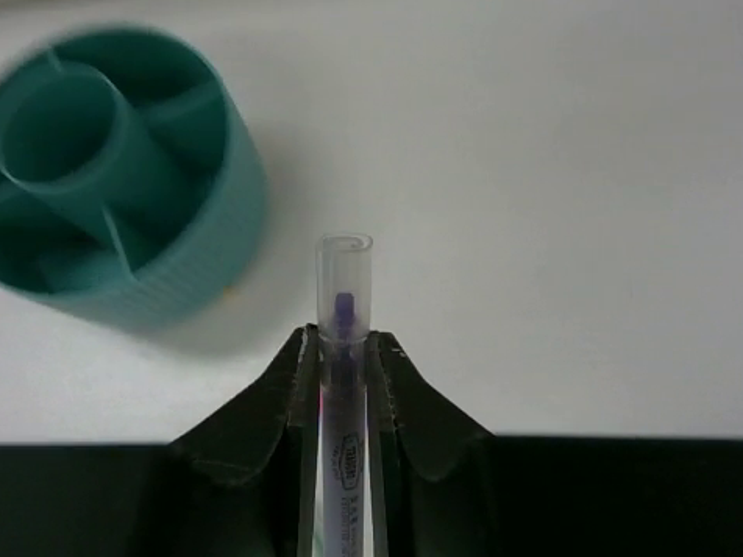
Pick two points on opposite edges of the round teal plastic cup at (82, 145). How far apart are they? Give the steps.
True size ≈ 15.9 cm
Edges: (36, 52), (170, 320)
Size in pixels = √((170 - 36)² + (320 - 52)²) = 300 px
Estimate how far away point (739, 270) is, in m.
0.337
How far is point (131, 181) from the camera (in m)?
0.291
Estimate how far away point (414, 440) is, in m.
0.080
